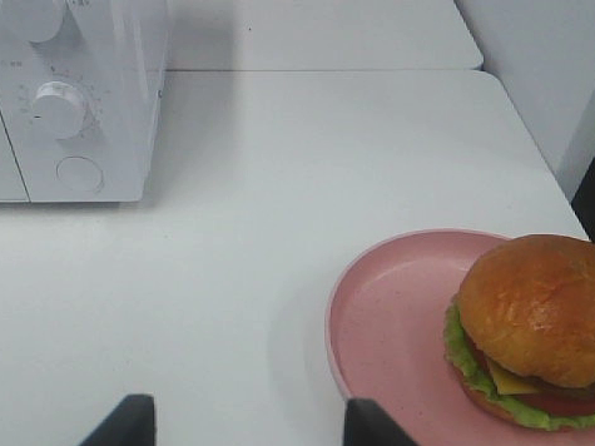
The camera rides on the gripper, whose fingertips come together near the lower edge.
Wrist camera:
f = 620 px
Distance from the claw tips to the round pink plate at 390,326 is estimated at 327 mm.
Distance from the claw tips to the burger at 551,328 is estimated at 265 mm.
